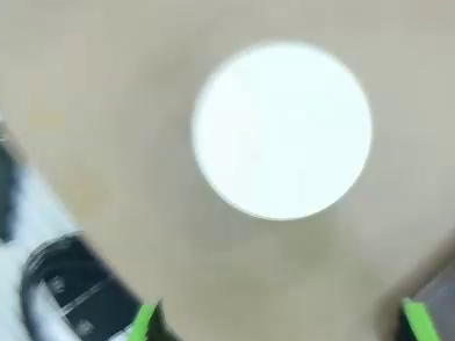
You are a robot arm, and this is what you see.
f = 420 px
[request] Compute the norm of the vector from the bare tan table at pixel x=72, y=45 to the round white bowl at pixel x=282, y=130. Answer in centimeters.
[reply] 20.3
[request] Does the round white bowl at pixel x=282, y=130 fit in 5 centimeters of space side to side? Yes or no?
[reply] no
